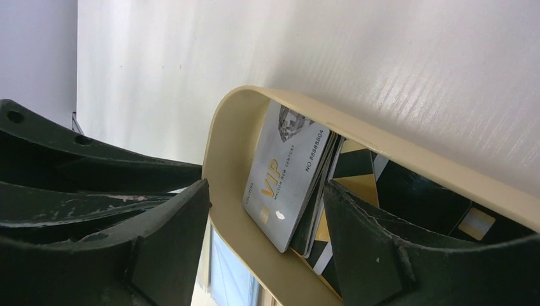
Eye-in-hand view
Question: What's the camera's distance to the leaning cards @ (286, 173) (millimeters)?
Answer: 168 millimeters from the camera.

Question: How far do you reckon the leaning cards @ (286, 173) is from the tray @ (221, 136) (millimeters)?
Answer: About 51 millimeters.

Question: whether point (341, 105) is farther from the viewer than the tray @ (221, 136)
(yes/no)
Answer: no

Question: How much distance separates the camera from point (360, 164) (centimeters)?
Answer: 13.2 centimeters or so.

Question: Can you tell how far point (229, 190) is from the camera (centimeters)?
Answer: Maybe 20.0 centimeters.

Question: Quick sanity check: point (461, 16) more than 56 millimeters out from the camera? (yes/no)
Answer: yes

